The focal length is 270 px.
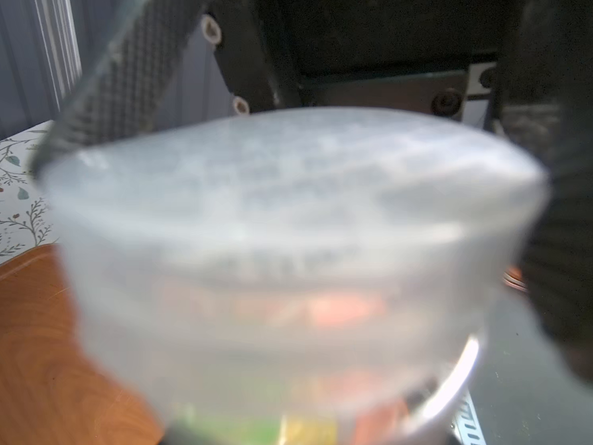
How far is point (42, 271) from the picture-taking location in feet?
1.174

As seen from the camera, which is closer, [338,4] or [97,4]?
[338,4]

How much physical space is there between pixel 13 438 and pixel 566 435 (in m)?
0.718

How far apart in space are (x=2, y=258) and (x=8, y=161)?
0.208 meters

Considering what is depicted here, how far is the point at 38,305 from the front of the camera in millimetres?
330

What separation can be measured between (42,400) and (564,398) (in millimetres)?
766

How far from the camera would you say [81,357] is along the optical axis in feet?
1.003

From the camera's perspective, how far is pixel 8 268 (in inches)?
13.54

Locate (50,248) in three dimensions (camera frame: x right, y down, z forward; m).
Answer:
(-0.335, 0.032, 0.377)

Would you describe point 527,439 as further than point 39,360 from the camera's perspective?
Yes

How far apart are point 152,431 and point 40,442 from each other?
9.1 cm

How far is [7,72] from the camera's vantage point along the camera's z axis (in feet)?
1.589

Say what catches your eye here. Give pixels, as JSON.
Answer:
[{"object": "lid", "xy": [295, 179]}]

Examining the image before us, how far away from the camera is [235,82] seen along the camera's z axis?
3.45 inches

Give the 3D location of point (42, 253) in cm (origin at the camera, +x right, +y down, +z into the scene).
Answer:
(-34.0, 3.9, 37.1)

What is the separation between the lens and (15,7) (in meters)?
0.467

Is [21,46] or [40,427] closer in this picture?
[40,427]

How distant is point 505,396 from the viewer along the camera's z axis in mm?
433
